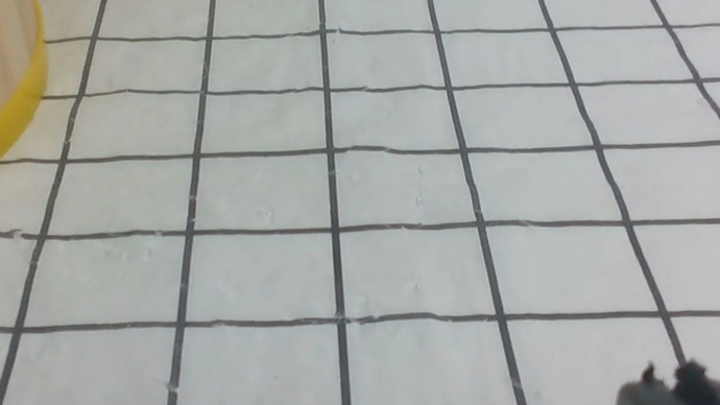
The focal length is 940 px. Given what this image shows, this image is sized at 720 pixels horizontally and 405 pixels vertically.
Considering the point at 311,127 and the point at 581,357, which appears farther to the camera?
the point at 311,127

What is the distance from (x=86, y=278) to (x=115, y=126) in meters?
0.078

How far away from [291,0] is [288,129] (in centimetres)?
9.4

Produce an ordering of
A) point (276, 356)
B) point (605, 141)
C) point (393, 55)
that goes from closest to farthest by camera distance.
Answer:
point (276, 356), point (605, 141), point (393, 55)

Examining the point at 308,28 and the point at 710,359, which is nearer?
the point at 710,359

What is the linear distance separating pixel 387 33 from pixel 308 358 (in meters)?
0.176

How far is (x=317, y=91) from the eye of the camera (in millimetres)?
369

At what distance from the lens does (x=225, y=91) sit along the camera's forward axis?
369 mm

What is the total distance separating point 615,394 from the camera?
263 mm

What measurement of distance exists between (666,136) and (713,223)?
0.153 feet

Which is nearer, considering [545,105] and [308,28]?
[545,105]

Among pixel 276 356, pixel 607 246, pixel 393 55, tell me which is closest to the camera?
pixel 276 356

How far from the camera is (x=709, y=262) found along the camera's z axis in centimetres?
30.2

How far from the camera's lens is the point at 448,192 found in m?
0.325

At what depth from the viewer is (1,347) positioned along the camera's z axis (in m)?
0.271

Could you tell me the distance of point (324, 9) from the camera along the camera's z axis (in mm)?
414

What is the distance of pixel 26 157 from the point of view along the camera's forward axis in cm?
33.7

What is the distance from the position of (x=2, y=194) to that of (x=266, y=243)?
9.6cm

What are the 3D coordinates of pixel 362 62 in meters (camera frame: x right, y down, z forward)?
(0.001, -0.057, 0.385)

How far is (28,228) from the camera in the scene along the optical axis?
1.013ft

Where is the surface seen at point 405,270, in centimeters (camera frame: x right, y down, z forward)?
(1.4, 2.1, 29.7)

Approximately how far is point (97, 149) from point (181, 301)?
84 mm

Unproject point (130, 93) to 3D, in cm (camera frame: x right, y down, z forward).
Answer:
(-8.9, -4.3, 36.6)
